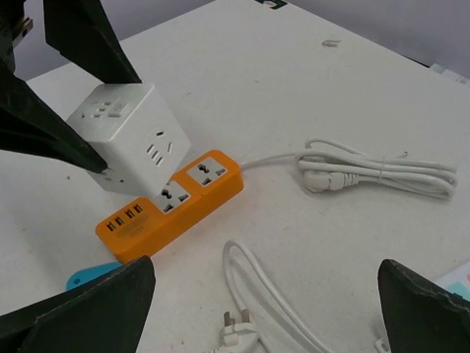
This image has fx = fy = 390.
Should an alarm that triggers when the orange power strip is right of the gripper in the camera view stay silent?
yes
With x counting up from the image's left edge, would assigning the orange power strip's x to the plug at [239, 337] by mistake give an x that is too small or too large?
too small
